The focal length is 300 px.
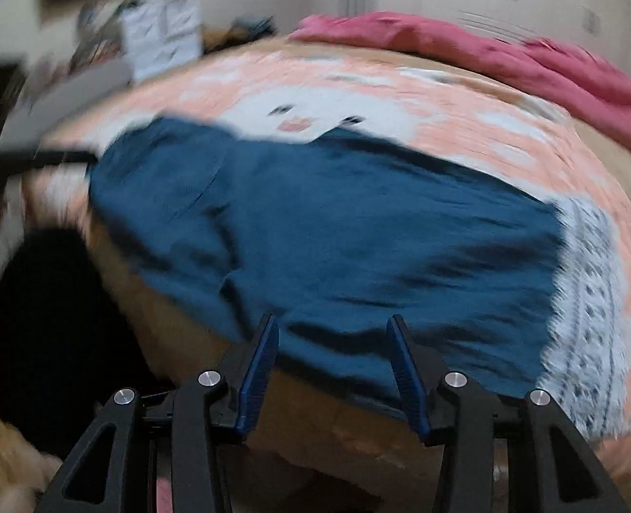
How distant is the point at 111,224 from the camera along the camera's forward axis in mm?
225

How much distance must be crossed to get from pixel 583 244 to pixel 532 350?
0.13 m

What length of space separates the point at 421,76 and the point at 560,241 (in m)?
0.56

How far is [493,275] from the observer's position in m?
0.18

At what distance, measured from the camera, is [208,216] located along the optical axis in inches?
8.98

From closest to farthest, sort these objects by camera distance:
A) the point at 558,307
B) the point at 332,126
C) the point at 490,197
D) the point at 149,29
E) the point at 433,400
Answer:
1. the point at 433,400
2. the point at 558,307
3. the point at 490,197
4. the point at 332,126
5. the point at 149,29

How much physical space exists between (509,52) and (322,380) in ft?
4.20

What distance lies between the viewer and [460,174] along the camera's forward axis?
252 millimetres

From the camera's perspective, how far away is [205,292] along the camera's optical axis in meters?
0.19

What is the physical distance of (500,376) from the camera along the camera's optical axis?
0.13 metres

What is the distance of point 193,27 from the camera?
4.260 ft

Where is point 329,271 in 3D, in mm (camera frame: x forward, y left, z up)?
(191, -9, -10)

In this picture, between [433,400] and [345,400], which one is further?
[345,400]

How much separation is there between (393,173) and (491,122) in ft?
0.98

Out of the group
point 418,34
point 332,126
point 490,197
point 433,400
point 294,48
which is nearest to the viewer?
point 433,400

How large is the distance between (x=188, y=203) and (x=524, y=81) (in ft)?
3.33

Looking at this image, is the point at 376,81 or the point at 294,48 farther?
the point at 294,48

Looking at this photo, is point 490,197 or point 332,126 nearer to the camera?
point 490,197

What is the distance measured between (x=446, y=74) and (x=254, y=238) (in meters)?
0.64

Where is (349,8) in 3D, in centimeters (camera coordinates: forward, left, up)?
(246.4, -34.3, 279.0)

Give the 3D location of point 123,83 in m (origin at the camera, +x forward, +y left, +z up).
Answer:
(1.101, 1.014, 0.881)

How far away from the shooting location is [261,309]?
0.18 m

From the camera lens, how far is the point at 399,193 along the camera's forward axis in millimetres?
238
